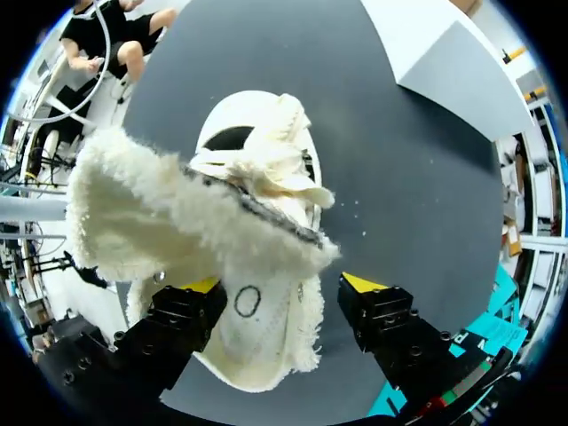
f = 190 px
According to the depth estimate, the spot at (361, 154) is 16.6 centimetres from the camera.
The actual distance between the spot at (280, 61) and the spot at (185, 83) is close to 11.5 centimetres.
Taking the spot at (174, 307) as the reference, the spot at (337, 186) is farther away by 10.3 centimetres.
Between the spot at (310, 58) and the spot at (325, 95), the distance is 6.2 centimetres.
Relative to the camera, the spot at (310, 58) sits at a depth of 16.7 centimetres.
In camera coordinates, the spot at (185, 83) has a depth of 16.2 centimetres.
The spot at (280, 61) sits 16.6 centimetres from the camera.
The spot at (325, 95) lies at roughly 16.6 centimetres from the camera.
